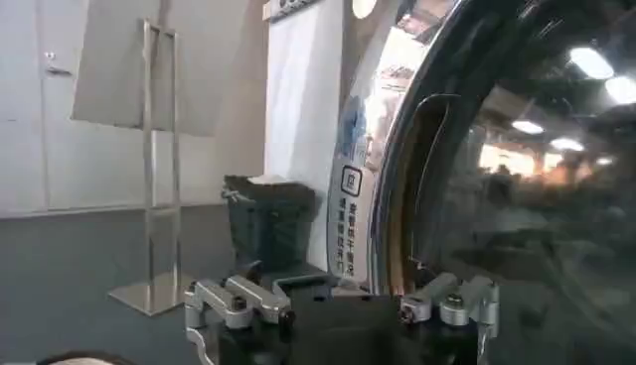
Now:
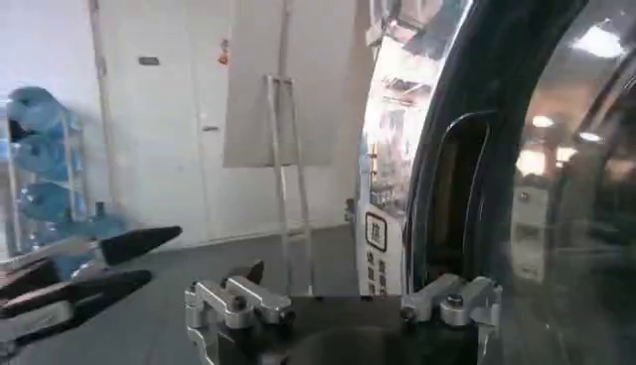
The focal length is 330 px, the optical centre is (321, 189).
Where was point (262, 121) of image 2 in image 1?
[133, 74]
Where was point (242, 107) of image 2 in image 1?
[107, 52]
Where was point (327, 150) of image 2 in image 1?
[208, 120]
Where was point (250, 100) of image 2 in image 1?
[119, 46]
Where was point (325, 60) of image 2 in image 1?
[215, 22]
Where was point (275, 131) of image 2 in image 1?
[148, 88]
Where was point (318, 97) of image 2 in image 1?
[203, 61]
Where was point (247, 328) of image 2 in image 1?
on the gripper
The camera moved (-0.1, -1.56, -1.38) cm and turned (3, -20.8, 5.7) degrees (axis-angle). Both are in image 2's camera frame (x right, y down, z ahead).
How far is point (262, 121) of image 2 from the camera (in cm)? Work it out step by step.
In image 1: (133, 74)
Lens distortion: small
Corrected for the turn = (133, 74) rotated by (-3, 20.8, -5.7) degrees = (263, 117)
Disparity in y = 117 - 121 = -4 px, too small to triangulate
Depth by eye ≈ 130.3 cm
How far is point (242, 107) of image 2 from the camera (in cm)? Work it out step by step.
In image 1: (107, 52)
Lens distortion: small
Corrected for the turn = (107, 52) rotated by (-3, 20.8, -5.7) degrees = (243, 103)
Disparity in y = 103 - 107 = -4 px, too small to triangulate
Depth by eye ≈ 124.4 cm
